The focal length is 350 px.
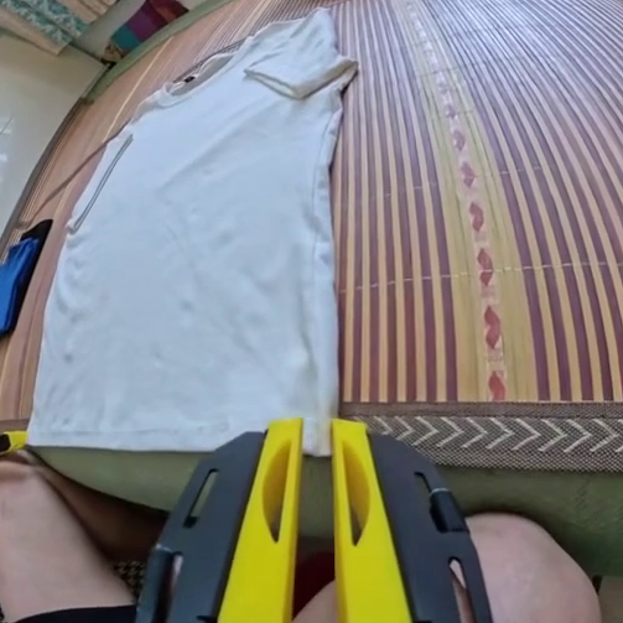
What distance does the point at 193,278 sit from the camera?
408 mm

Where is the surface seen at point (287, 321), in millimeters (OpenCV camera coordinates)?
(-20, 8, 311)

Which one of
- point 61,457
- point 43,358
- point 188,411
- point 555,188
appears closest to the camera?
point 555,188

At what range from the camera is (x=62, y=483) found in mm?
469

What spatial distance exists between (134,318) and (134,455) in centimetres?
17.9

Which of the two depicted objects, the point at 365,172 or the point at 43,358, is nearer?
the point at 365,172

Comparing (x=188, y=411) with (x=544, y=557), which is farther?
(x=188, y=411)

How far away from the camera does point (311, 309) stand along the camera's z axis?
11.56 inches

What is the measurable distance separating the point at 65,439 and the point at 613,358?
2.142 ft

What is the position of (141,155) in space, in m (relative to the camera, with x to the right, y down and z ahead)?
(-0.326, -0.331, 0.646)

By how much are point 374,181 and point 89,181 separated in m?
0.821

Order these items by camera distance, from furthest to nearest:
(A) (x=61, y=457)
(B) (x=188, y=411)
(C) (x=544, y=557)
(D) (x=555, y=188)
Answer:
1. (A) (x=61, y=457)
2. (B) (x=188, y=411)
3. (D) (x=555, y=188)
4. (C) (x=544, y=557)

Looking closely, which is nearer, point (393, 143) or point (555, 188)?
point (555, 188)

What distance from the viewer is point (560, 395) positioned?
187 mm

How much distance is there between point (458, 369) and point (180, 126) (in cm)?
64.7

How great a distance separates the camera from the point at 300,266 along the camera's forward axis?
324 millimetres

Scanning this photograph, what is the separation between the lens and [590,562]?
17.0cm

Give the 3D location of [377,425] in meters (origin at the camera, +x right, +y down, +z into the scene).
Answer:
(0.048, 0.080, 0.239)

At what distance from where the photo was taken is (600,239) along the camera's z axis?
213mm

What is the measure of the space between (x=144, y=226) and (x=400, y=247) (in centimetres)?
40.6

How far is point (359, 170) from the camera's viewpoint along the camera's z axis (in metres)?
0.357

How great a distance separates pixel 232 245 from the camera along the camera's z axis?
395 mm

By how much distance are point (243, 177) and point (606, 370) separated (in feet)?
1.388
